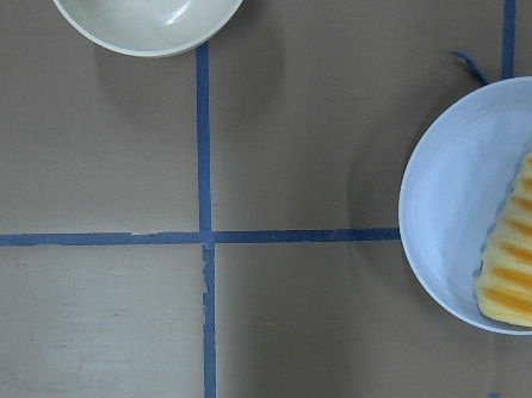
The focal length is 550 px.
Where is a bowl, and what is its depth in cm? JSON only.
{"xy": [140, 8], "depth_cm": 43.8}
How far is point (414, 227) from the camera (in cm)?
44.8
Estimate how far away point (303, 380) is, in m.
0.47
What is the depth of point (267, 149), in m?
0.45
